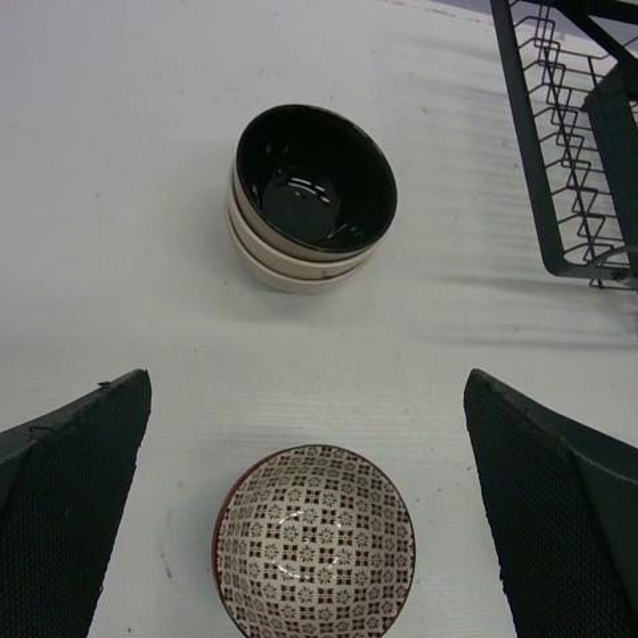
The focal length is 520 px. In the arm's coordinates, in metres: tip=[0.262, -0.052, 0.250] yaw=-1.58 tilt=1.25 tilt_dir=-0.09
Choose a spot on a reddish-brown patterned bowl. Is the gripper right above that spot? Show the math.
Reddish-brown patterned bowl: pixel (314, 544)
Where the gripper would land: (245, 477)
Gap right in the image ≈ 0.051 m
Gap up in the image ≈ -0.037 m
Image right, in the arm's axes = (cos(yaw), sin(yaw)) = (cos(-1.58), sin(-1.58)) = (-0.009, -1.000)
Image up, in the arm's axes = (-sin(yaw), cos(yaw)) = (1.000, -0.009)
Move = gap right * image right + gap up * image up = 0.051 * (-0.009, -1.000) + (-0.037) * (1.000, -0.009) = (-0.037, -0.051) m
Target = tip + move = (0.262, -0.052) + (-0.037, -0.051) = (0.225, -0.103) m
Length of the move = sqrt((-0.037)^2 + (-0.051)^2) = 0.063 m
Lined up (within 0.02 m)? 0.063 >= 0.02, so no
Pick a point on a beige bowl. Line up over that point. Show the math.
Beige bowl: pixel (285, 265)
Where the gripper would land: (245, 477)
Gap right in the image ≈ 0.017 m
Gap up in the image ≈ 0.135 m
Image right, in the arm's axes = (cos(yaw), sin(yaw)) = (cos(-1.58), sin(-1.58)) = (-0.009, -1.000)
Image up, in the arm's axes = (-sin(yaw), cos(yaw)) = (1.000, -0.009)
Move = gap right * image right + gap up * image up = 0.017 * (-0.009, -1.000) + 0.135 * (1.000, -0.009) = (0.135, -0.018) m
Target = tip + move = (0.262, -0.052) + (0.135, -0.018) = (0.397, -0.070) m
Length of the move = sqrt(0.135^2 + (-0.018)^2) = 0.136 m
Lined up before the move (within 0.02 m)? 0.136 >= 0.02, so no
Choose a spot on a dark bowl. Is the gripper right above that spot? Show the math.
Dark bowl: pixel (314, 193)
Where the gripper would land: (245, 477)
Gap right in the image ≈ 0.039 m
Gap up in the image ≈ 0.204 m
Image right, in the arm's axes = (cos(yaw), sin(yaw)) = (cos(-1.58), sin(-1.58)) = (-0.009, -1.000)
Image up, in the arm's axes = (-sin(yaw), cos(yaw)) = (1.000, -0.009)
Move = gap right * image right + gap up * image up = 0.039 * (-0.009, -1.000) + 0.204 * (1.000, -0.009) = (0.204, -0.041) m
Target = tip + move = (0.262, -0.052) + (0.204, -0.041) = (0.466, -0.093) m
Length of the move = sqrt(0.204^2 + (-0.041)^2) = 0.208 m
Lined up (within 0.02 m)? 0.208 >= 0.02, so no
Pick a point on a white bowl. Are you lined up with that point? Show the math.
White bowl: pixel (302, 286)
Where the gripper would land: (245, 477)
Gap right in the image ≈ 0.034 m
Gap up in the image ≈ 0.133 m
Image right, in the arm's axes = (cos(yaw), sin(yaw)) = (cos(-1.58), sin(-1.58)) = (-0.009, -1.000)
Image up, in the arm's axes = (-sin(yaw), cos(yaw)) = (1.000, -0.009)
Move = gap right * image right + gap up * image up = 0.034 * (-0.009, -1.000) + 0.133 * (1.000, -0.009) = (0.133, -0.035) m
Target = tip + move = (0.262, -0.052) + (0.133, -0.035) = (0.395, -0.087) m
Length of the move = sqrt(0.133^2 + (-0.035)^2) = 0.138 m
Lined up (within 0.02 m)? 0.138 >= 0.02, so no
